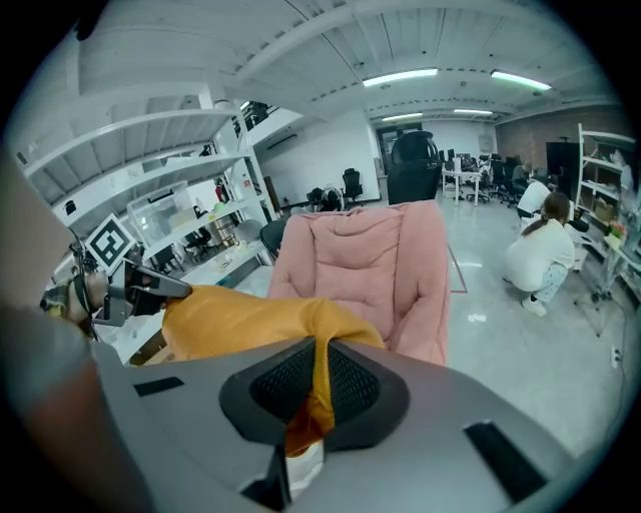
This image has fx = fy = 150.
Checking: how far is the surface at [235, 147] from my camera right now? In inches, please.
Roughly 53.1 inches.

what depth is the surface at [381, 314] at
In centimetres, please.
Roughly 52.4 centimetres.

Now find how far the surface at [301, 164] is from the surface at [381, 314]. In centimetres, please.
Roughly 520.6 centimetres.

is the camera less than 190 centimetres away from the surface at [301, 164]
No.

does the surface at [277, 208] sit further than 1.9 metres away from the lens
Yes.

